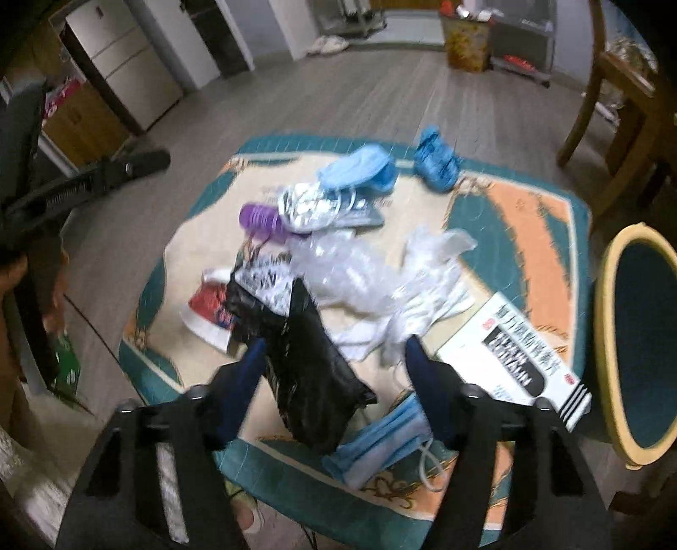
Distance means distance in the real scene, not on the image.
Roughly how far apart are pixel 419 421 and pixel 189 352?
0.228 m

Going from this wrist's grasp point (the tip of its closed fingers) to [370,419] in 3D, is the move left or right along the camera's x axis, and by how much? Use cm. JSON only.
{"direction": "right", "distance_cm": 2.5}

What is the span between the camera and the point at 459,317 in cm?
19.2

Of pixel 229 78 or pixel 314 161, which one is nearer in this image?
pixel 314 161

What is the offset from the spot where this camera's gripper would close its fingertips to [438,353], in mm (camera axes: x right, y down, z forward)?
(72, 18, 41)

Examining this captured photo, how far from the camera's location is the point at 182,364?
230mm

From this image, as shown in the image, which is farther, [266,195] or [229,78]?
[229,78]

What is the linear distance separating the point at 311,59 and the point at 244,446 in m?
1.862

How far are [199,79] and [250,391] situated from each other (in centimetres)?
274.6

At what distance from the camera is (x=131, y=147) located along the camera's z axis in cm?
147.9

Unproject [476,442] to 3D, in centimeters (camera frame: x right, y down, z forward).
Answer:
(3.7, 4.3, 5.0)

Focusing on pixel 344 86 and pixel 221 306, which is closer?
pixel 221 306

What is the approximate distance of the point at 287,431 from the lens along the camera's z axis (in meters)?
0.182

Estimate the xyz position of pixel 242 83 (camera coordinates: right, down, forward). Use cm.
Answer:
(-62.1, -128.1, 129.2)

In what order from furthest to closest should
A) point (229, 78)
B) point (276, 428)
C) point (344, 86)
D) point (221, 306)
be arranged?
point (229, 78) → point (344, 86) → point (221, 306) → point (276, 428)

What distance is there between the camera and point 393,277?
0.187 meters

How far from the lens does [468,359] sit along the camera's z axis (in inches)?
6.24

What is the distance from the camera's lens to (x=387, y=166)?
0.769 feet

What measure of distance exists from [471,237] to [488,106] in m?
0.811

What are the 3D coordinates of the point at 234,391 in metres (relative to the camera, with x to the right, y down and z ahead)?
(-0.036, 0.040, 0.080)

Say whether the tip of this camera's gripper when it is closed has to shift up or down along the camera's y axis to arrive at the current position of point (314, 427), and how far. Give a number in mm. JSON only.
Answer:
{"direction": "down", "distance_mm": 49}

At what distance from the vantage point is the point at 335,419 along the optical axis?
0.420 feet

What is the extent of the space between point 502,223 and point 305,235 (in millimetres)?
190

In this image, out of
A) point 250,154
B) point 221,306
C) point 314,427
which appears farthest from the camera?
point 250,154

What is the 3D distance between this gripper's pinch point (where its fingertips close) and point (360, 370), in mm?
75

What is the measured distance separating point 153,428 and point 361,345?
165 millimetres

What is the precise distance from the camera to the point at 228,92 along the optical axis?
1278 mm
